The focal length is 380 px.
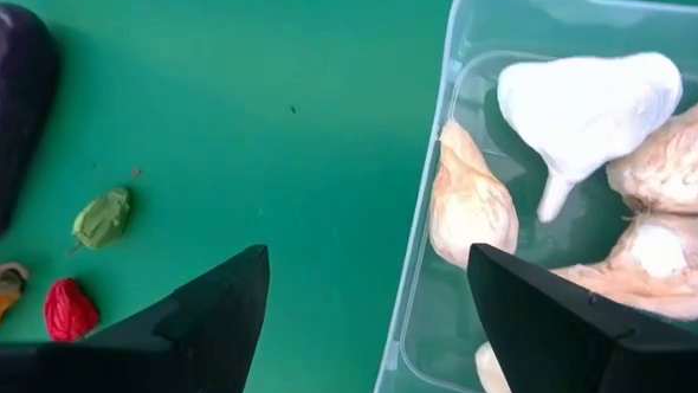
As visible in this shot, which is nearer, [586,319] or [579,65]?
[586,319]

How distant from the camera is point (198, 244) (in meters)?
0.236

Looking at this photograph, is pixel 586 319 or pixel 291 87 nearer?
pixel 586 319

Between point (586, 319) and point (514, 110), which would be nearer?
point (586, 319)

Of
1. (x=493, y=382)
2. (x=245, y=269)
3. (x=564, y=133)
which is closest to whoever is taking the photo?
(x=245, y=269)

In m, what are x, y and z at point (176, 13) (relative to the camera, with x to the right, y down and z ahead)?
(-0.102, -0.108, 0.222)

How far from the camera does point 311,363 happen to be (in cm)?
23.3

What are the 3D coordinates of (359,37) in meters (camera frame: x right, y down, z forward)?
(0.005, -0.085, 0.204)

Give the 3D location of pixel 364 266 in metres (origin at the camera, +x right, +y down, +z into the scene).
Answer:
(0.009, 0.040, 0.218)

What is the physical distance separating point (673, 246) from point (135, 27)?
292 millimetres

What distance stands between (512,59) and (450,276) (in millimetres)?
115

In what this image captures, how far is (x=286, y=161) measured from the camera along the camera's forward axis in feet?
0.721

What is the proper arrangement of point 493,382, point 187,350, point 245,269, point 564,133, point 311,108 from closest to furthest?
point 187,350
point 245,269
point 564,133
point 493,382
point 311,108

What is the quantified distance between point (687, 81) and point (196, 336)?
0.746 feet

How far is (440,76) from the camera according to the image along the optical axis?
19.8cm

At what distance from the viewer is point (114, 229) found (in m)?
0.225

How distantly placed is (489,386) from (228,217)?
167mm

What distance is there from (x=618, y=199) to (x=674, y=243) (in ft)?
0.151

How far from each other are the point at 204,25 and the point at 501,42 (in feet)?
0.538

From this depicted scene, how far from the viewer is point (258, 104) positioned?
0.219m

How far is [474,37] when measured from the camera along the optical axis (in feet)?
0.634

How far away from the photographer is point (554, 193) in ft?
0.554

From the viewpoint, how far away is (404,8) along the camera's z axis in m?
0.198
